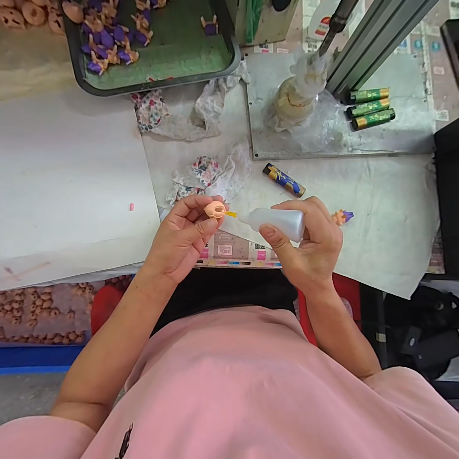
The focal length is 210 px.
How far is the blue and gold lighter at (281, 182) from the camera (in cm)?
36.3
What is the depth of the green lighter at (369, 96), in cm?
39.0
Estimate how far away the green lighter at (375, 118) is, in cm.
38.3
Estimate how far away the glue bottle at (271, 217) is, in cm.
25.3
